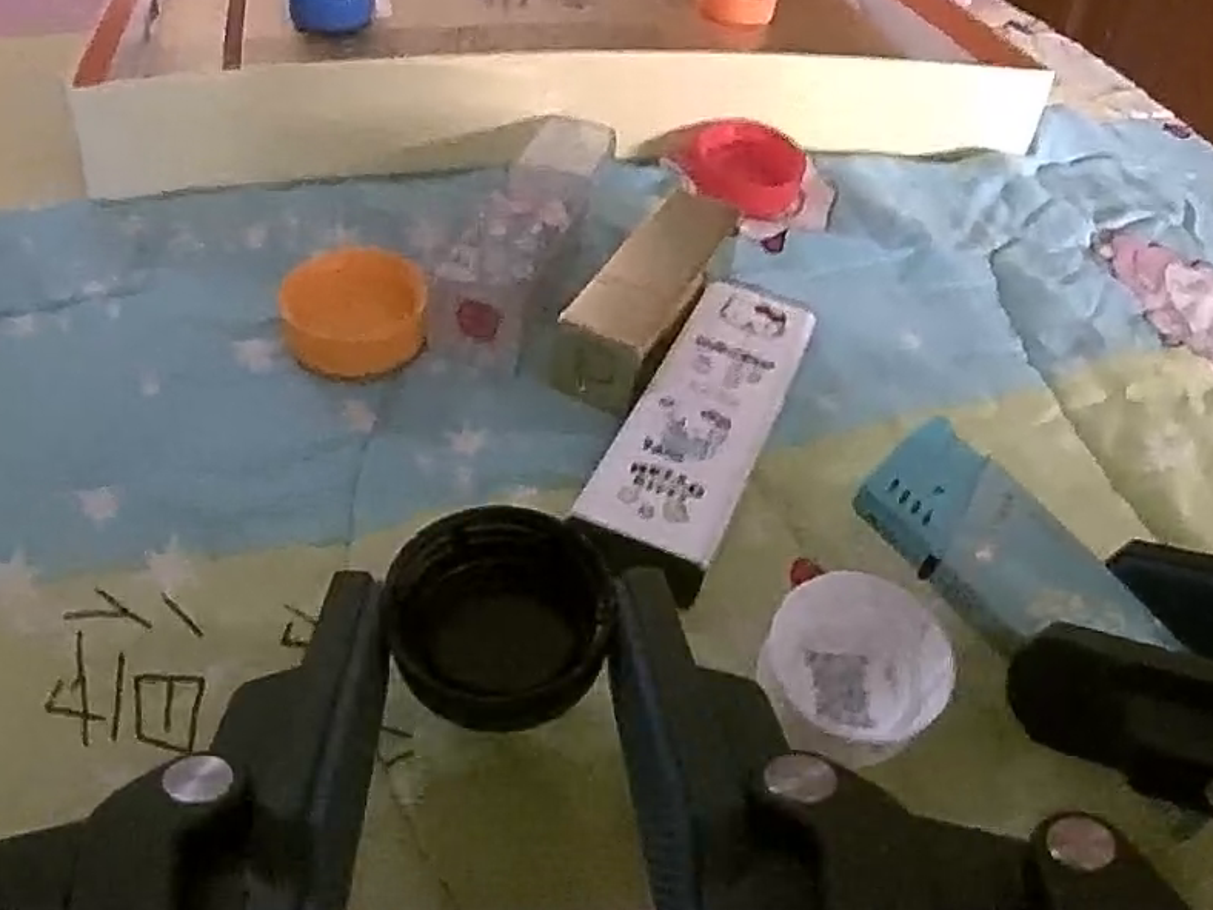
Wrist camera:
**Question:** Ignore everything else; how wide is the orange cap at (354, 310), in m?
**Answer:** 0.029

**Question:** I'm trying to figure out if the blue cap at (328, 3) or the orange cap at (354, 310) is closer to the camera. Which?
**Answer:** orange cap

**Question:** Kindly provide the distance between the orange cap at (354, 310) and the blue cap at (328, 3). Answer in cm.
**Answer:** 15.3

